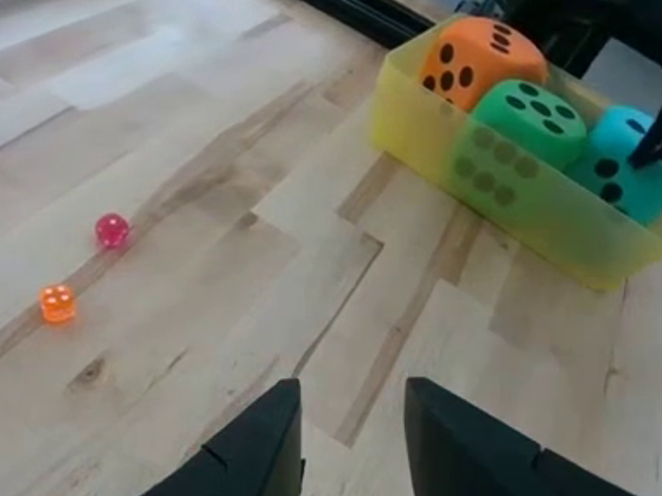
Which way, left or right, would I slide the gripper in a photo edit to move it away from the green die seen at (519,132)?
Answer:
left
If the green die seen at (519,132) slid sideways at a constant speed, which way, left or right, would get it out of the photo later?
Answer:
left
A crop window starts centred on the image; to bring it closer to the yellow bin seen at (560,244), should it slide left or right?
Answer:
right
